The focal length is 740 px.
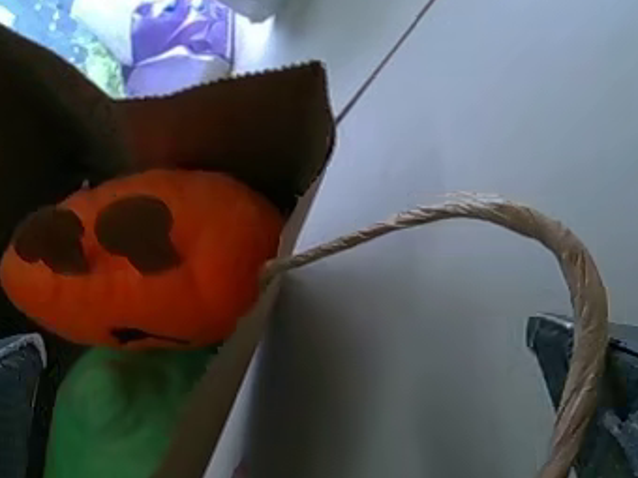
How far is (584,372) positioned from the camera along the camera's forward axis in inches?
3.40

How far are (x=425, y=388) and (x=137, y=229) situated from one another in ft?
0.287

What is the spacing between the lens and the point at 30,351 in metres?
0.099

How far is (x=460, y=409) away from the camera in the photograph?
0.173 m

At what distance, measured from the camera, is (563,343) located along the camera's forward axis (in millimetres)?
94

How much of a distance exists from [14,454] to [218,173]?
145 mm

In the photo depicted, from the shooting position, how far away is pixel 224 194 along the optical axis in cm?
21.3

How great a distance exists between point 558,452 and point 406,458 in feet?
0.334

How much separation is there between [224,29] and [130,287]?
0.437 meters

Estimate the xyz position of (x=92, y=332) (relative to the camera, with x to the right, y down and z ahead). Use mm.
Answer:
(-65, 27, 204)

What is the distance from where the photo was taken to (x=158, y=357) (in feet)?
0.730

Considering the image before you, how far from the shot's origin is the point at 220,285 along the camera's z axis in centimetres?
20.1

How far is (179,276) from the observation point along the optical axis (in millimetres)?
200

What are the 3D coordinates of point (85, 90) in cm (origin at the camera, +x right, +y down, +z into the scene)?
(-7.0, -4.4, 21.6)

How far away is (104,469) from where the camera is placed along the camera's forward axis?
0.684 ft

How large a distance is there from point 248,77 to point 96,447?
116 mm

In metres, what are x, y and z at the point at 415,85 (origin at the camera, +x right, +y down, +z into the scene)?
(0.033, -0.054, 0.269)
